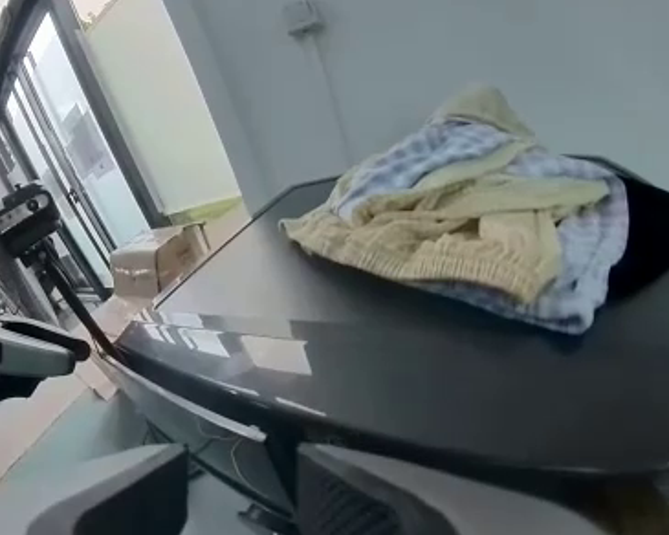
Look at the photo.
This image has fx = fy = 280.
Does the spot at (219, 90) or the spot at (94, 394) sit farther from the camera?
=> the spot at (94, 394)
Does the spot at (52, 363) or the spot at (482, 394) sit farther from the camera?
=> the spot at (52, 363)
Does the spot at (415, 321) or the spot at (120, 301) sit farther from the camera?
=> the spot at (120, 301)
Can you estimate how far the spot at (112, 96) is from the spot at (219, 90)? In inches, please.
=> about 42.9 inches
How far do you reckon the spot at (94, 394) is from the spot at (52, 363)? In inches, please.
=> about 70.2 inches
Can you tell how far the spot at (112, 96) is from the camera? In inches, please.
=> about 45.7 inches
